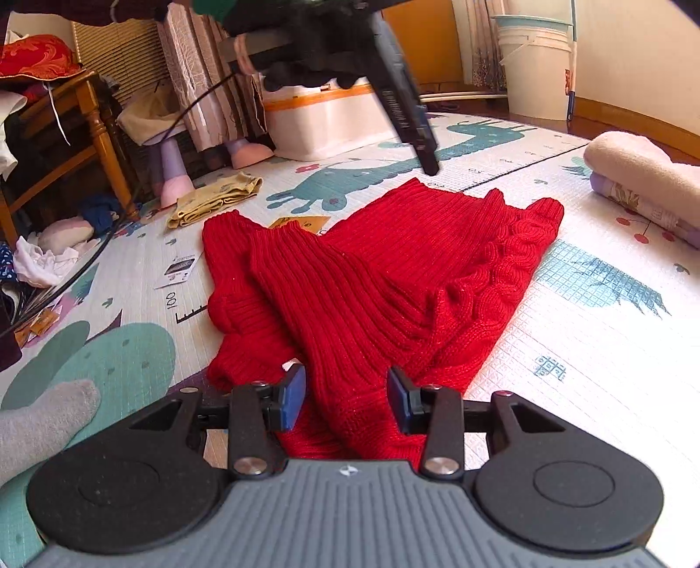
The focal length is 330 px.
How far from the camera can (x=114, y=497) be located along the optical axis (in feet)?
0.122

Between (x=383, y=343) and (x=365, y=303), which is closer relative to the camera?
(x=383, y=343)

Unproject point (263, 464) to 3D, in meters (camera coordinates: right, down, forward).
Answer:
(-0.016, 0.033, 0.055)

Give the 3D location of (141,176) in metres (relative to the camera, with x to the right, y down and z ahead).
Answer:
(-0.732, -0.425, 0.943)

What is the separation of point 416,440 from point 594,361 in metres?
0.150

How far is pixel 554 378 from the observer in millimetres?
183

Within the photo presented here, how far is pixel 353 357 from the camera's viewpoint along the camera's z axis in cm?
20.0

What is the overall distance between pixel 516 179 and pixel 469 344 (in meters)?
0.401

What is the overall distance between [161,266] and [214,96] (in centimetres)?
52.3

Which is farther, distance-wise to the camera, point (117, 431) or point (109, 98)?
point (109, 98)

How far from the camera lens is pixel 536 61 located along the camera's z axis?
2.796 feet

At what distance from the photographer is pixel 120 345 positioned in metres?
0.296

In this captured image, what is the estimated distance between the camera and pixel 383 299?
242 mm

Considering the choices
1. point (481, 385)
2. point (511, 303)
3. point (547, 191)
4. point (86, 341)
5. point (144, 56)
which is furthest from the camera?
point (144, 56)

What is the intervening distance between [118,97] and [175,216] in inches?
29.42

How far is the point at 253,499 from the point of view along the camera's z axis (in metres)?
0.046

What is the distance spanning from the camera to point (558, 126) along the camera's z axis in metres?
0.877

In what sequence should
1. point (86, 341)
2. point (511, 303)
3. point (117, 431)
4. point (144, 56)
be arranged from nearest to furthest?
1. point (117, 431)
2. point (511, 303)
3. point (86, 341)
4. point (144, 56)

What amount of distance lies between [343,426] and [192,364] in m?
0.166

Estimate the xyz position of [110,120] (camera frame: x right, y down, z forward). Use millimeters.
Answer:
(-759, -563, 733)

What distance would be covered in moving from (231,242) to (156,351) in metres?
0.183

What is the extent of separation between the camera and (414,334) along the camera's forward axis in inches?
8.05

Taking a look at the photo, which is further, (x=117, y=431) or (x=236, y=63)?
(x=236, y=63)
